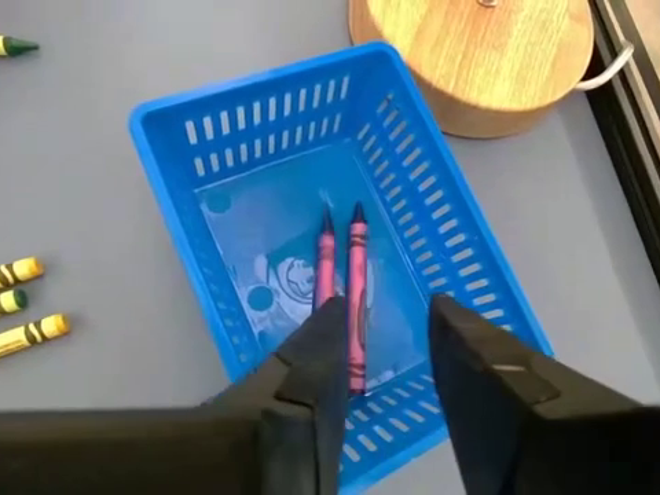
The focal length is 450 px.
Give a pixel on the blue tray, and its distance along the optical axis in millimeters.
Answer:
(261, 117), 192 millimeters

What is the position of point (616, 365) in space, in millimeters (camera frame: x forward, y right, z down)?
(239, 156, 64)

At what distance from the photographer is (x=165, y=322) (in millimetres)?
199

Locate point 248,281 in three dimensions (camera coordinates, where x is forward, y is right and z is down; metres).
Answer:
(0.209, -0.038, 0.015)

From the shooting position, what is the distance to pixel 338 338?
0.084m

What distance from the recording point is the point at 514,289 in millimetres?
175

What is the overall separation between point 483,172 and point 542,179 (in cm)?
3.8

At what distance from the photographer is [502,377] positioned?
6.9 centimetres

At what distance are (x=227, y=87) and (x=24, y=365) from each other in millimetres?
139

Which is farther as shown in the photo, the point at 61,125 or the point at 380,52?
the point at 61,125

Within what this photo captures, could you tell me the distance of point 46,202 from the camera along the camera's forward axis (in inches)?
7.93

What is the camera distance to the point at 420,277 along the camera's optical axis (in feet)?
0.732

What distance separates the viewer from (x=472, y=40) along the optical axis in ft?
0.756

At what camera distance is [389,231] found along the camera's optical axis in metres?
0.229

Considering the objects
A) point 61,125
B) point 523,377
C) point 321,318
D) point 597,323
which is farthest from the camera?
point 597,323

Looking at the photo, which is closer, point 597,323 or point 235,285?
point 235,285

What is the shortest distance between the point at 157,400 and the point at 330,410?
13.7 cm

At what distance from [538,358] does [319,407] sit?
1.46 inches
